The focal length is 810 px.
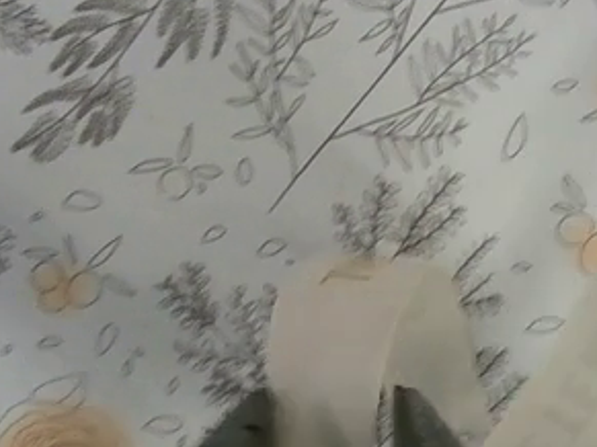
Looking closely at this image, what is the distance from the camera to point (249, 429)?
0.395 ft

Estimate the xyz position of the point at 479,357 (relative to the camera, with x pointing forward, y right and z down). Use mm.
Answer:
(214, 49, 37)

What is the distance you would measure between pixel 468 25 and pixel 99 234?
107 millimetres

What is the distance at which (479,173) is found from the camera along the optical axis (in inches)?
8.24

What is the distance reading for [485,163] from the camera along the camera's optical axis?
20.9cm

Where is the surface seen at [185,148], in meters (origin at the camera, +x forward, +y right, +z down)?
(0.208, -0.028, -0.018)

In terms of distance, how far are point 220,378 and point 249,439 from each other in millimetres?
101

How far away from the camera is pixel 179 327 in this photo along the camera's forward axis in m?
0.21

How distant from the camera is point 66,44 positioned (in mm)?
205

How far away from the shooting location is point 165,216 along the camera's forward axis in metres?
0.21

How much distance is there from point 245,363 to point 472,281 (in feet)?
0.21

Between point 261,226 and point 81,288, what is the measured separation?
0.163ft

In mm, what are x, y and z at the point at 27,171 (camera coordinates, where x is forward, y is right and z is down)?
(208, -68, -13)

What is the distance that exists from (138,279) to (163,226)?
15 mm

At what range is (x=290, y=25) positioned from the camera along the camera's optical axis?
0.20m

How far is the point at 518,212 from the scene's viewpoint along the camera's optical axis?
8.28 inches

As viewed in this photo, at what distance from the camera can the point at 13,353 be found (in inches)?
8.38

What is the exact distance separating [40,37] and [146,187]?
0.04 metres
